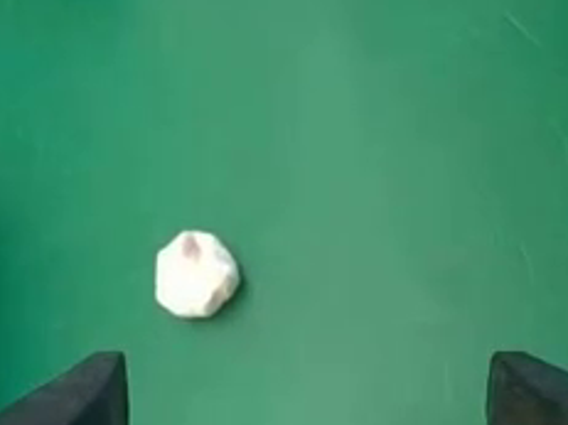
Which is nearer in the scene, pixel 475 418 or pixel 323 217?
pixel 475 418

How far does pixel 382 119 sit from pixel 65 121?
0.519ft

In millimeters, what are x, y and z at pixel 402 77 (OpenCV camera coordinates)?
(52, -60, 363)

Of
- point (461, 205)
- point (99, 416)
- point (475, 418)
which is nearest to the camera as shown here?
point (99, 416)

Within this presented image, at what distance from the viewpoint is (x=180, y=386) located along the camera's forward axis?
1.097 feet

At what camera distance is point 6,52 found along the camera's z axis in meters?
0.423

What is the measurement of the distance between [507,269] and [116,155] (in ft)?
0.615

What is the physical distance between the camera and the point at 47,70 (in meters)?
0.412

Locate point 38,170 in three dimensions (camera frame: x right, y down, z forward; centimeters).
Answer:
(-12.3, -2.0, 39.1)

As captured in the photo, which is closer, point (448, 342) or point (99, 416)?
point (99, 416)

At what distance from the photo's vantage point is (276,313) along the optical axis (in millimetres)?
337

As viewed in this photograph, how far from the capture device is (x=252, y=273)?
34.6 centimetres

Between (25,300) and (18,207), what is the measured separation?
49 millimetres

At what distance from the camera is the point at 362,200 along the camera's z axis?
0.346m

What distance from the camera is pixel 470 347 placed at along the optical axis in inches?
12.33

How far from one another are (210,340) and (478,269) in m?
0.115

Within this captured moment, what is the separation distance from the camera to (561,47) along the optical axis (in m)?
0.350

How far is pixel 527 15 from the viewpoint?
1.177ft

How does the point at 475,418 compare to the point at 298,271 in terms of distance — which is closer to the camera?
the point at 475,418

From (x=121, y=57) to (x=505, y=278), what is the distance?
0.216m

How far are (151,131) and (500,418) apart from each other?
0.987 ft

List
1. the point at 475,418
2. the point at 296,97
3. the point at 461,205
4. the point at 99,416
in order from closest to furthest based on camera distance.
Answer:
the point at 99,416 < the point at 475,418 < the point at 461,205 < the point at 296,97

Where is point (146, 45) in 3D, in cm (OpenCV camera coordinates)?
(-7.0, -8.3, 40.3)
